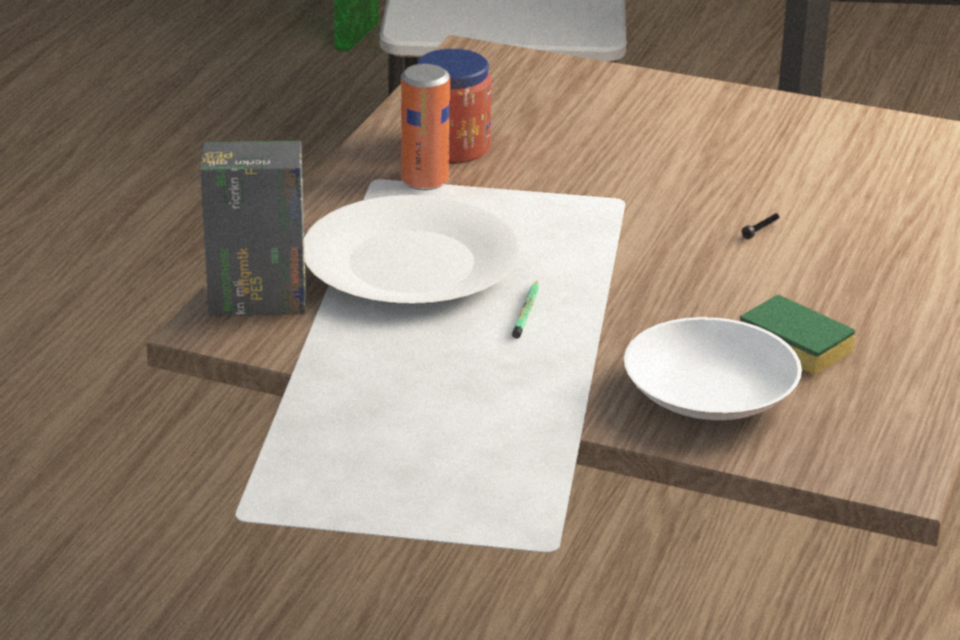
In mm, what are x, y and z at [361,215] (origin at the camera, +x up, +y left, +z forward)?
(113, 128, 2366)

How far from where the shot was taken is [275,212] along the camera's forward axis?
2.157 m

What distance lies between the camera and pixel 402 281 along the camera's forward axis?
2.269 m

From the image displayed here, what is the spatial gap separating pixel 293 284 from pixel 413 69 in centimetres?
33.6

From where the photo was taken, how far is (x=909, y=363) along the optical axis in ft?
7.079

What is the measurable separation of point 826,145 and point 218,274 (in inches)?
30.79

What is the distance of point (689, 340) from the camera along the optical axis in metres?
2.155

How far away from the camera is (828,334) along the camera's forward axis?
2.150 metres

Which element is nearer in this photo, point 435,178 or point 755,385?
point 755,385

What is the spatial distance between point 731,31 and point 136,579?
2338 mm

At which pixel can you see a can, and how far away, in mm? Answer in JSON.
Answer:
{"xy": [425, 127], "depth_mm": 2405}

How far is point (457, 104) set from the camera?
8.083ft

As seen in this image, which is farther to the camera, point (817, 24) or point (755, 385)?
point (817, 24)

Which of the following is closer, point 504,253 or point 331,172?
point 504,253

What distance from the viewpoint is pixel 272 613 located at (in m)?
3.229

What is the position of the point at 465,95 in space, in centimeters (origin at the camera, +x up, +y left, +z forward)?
(25.3, 1.6, 246.0)

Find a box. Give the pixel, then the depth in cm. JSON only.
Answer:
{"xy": [253, 227], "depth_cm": 216.4}

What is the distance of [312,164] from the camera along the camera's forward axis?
4.461 m

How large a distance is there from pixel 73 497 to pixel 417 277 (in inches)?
53.75
